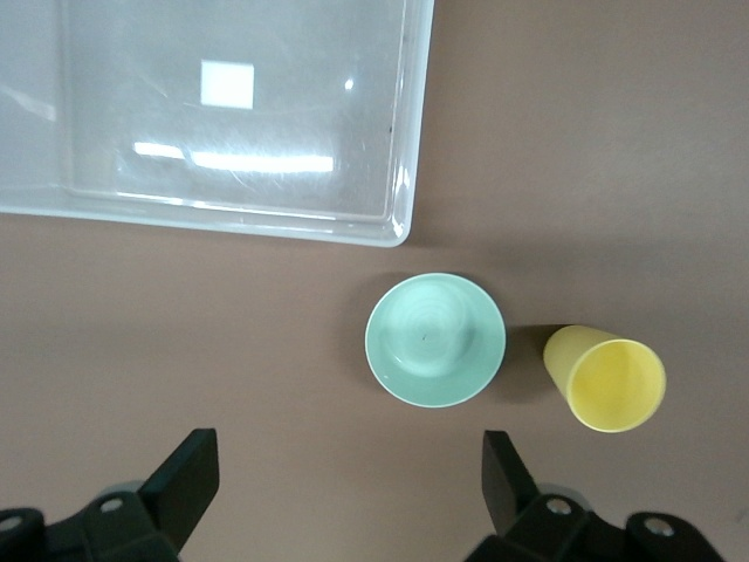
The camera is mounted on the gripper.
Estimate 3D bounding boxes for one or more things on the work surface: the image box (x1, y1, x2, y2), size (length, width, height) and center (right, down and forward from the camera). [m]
yellow cup: [543, 325, 666, 433], [0.077, 0.076, 0.083], [0.189, 0.077, 0.391] m
mint green bowl: [365, 273, 506, 407], [0.117, 0.114, 0.037], [0.053, 0.053, 0.412] m

